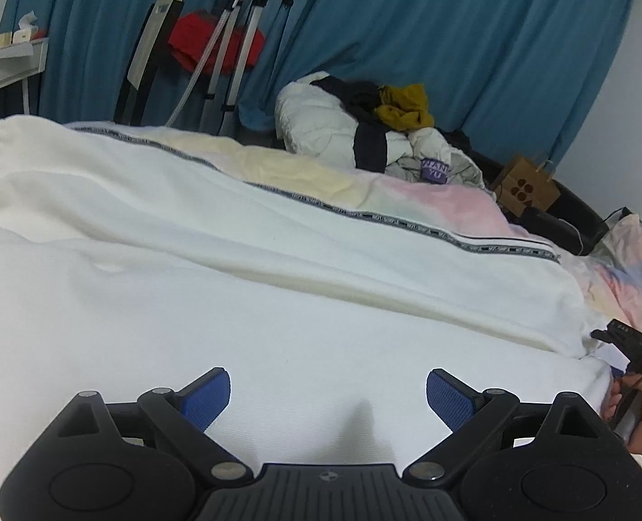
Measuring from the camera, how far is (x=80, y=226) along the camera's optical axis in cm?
22.2

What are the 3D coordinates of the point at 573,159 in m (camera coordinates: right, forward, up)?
(1.582, 1.641, 0.697)

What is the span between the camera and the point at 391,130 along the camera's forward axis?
1139 millimetres

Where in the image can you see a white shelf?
[0,67]

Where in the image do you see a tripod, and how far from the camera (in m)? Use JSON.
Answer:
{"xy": [243, 55], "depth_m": 1.060}

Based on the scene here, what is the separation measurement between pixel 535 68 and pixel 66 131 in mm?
2044

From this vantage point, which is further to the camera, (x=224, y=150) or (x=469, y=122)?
(x=469, y=122)

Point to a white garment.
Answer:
(244,266)

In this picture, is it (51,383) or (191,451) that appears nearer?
(191,451)

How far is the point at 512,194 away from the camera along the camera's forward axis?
157.2 cm

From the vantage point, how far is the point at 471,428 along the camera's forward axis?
72 millimetres

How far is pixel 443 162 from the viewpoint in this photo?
1103 mm

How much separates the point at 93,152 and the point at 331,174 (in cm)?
36.8

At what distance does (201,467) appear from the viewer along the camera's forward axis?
0.058m

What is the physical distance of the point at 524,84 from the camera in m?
1.434

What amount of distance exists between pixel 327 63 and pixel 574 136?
1.602 meters

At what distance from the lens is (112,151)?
282 millimetres

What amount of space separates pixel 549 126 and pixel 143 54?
2.106 metres

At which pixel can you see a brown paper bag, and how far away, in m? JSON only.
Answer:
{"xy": [528, 189], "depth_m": 1.517}

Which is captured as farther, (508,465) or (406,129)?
(406,129)

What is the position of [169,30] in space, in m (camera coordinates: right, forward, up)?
(-0.478, 0.802, 0.736)
